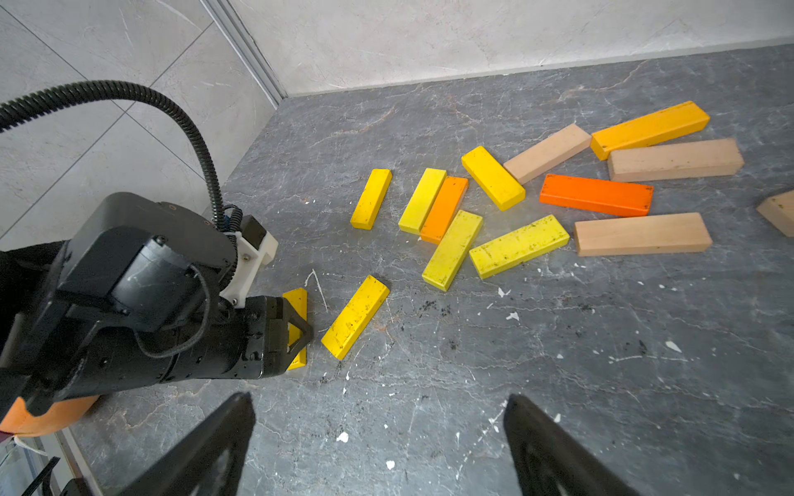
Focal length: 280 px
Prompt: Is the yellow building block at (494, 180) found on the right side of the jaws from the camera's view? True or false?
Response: True

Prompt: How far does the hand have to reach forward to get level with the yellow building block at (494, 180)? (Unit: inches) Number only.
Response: 10.5

